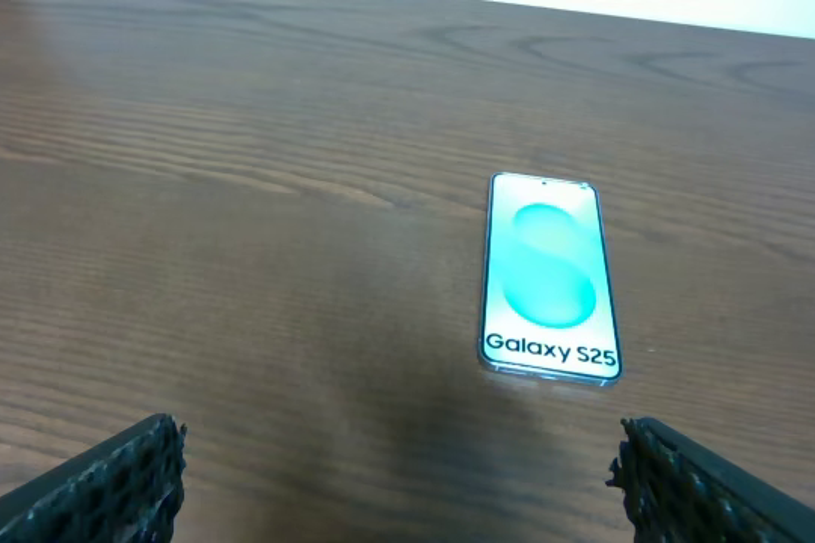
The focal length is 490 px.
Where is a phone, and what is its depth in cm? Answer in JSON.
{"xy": [550, 334], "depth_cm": 24.6}
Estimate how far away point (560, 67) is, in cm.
44.4
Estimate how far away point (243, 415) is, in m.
0.217
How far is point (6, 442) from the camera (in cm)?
20.3
